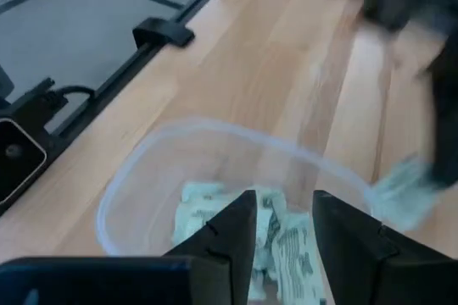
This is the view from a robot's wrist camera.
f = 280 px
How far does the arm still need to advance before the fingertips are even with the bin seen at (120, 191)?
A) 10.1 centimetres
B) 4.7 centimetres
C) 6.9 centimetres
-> C
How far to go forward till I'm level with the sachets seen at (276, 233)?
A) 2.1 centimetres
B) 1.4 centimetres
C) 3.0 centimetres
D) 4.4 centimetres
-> D
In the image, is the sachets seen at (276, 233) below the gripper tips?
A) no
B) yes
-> B
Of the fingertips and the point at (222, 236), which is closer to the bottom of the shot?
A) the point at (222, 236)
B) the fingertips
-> A
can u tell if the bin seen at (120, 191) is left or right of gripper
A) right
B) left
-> B
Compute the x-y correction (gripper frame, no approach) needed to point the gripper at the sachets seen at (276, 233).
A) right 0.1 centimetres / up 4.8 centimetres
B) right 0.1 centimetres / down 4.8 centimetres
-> B
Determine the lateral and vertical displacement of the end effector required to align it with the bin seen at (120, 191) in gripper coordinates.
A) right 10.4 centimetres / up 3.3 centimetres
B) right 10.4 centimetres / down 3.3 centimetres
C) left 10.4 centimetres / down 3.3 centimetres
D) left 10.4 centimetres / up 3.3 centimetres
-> C
